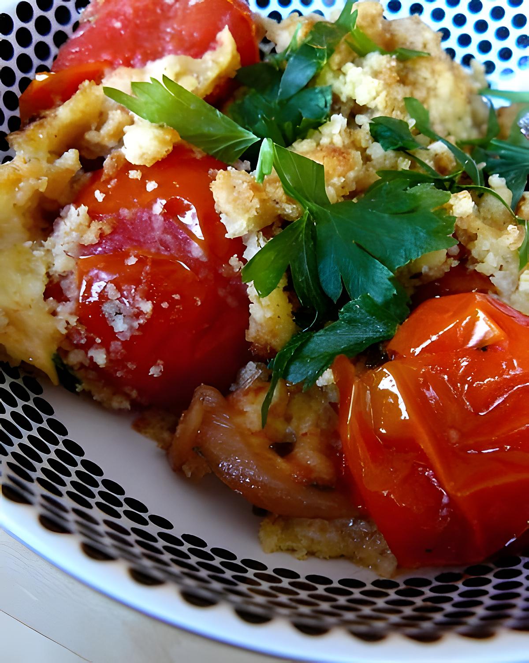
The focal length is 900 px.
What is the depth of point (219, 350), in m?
0.121
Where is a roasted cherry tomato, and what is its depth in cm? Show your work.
Position in the image: (160, 284)
Endpoints: (154, 166), (168, 405)
Apparent size = √((168 − 154)² + (405 − 166)²) = 239 px
True size ≈ 3.1 cm
Depth = focal length × true size ÷ apparent size = 900 × 3.1 ÷ 239 = 11.7 cm
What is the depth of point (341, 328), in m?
0.112
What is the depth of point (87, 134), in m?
0.120
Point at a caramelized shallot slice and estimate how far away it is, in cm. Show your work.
Position in the image: (249, 462)
Endpoints: (183, 417), (352, 515)
Apparent size = √((352 − 183)² + (515 − 417)²) = 195 px
True size ≈ 2.5 cm
Depth = focal length × true size ÷ apparent size = 900 × 2.5 ÷ 195 = 11.5 cm
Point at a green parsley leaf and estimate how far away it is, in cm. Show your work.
Position in the image: (352, 232)
Endpoints: (243, 268), (451, 227)
Apparent size = √((451 − 243)² + (268 − 227)²) = 212 px
True size ≈ 2.7 cm
Depth = focal length × true size ÷ apparent size = 900 × 2.7 ÷ 212 = 11.5 cm
